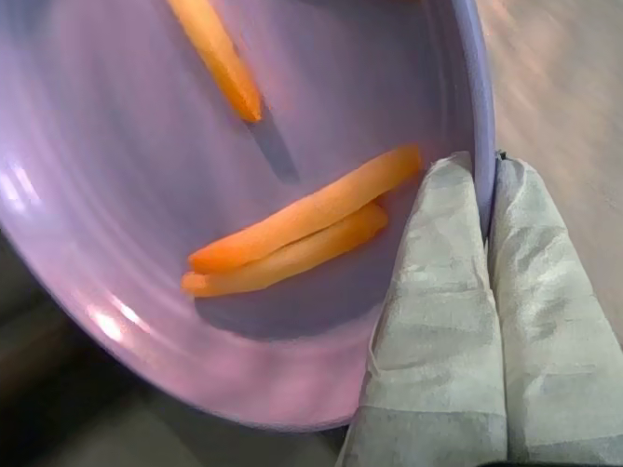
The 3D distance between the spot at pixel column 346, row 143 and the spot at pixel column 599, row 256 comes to 161 millimeters.
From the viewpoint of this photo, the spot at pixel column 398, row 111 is 160 millimeters away.
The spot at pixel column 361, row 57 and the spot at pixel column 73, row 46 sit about 107 millimeters from each other.
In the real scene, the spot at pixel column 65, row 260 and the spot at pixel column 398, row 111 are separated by 129 millimeters, point to point.
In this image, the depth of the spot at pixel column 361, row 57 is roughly 163 millimeters.
